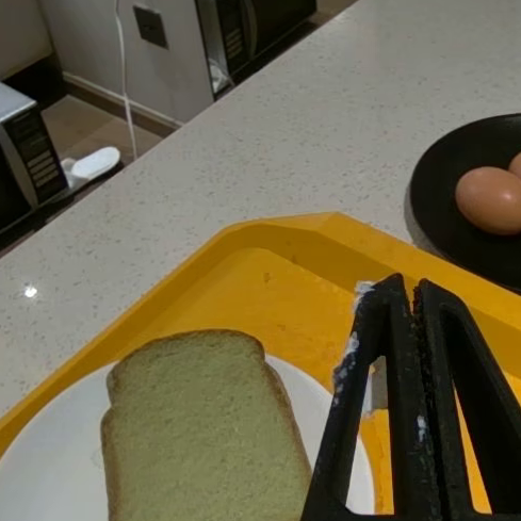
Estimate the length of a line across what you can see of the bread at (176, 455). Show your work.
Actual size: about 10.4 cm
Edge pixels: (105, 471), (297, 430)
Size in pixels = sqrt((297 - 105)^2 + (471 - 430)^2) = 196 px
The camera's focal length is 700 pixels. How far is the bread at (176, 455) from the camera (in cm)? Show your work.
Depth = focal length * actual size / size in pixels = 700 * 10.4 / 196 = 37.1 cm
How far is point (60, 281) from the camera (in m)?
0.491
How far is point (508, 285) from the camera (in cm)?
46.2
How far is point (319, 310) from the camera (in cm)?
46.9
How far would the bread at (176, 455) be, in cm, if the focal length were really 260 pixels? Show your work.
Depth = focal length * actual size / size in pixels = 260 * 10.4 / 196 = 13.8 cm
